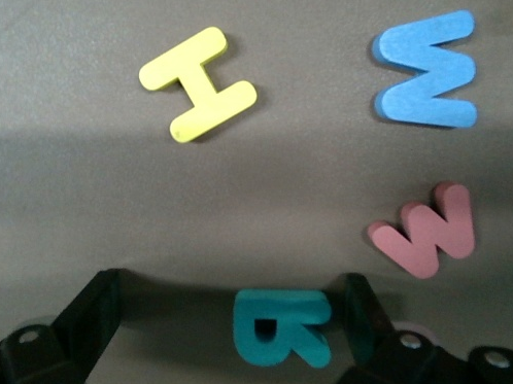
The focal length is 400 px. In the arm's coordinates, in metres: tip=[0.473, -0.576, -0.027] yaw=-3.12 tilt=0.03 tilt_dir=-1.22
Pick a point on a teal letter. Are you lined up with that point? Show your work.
Teal letter: pixel (280, 325)
Spot straight below the gripper: (232, 295)
Offset right in the image ≈ 0.019 m
Offset up in the image ≈ 0.002 m
Image right, in the arm's axes = (cos(yaw), sin(yaw)) = (cos(-3.12), sin(-3.12)) = (-1.000, -0.022)
Image up, in the arm's axes = (-sin(yaw), cos(yaw)) = (0.022, -1.000)
Move = offset right × image right + offset up × image up = 0.019 × (-1.000, -0.022) + 0.002 × (0.022, -1.000) = (-0.019, -0.002) m
Target = tip + move = (0.473, -0.576) + (-0.019, -0.002) = (0.454, -0.578) m
Length of the move = √((-0.019)² + (-0.002)²) = 0.019 m
Lined up (within 0.02 m)? 0.019 < 0.02, so yes
